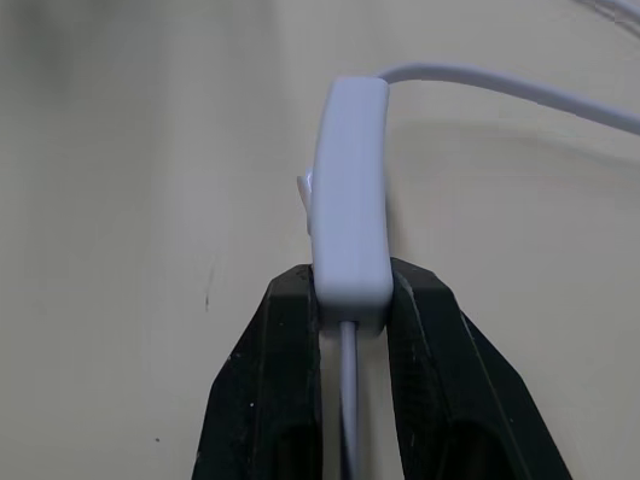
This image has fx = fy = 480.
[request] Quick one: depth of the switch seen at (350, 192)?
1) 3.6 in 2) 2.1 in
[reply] 1
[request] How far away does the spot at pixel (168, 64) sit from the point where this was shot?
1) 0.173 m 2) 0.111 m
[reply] 1
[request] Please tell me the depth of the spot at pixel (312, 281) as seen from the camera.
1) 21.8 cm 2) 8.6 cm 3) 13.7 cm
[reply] 2
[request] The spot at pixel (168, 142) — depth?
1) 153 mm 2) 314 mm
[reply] 1
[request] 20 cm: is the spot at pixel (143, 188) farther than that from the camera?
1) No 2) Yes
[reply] 1
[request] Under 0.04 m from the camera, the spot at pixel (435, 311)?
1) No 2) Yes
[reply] 1
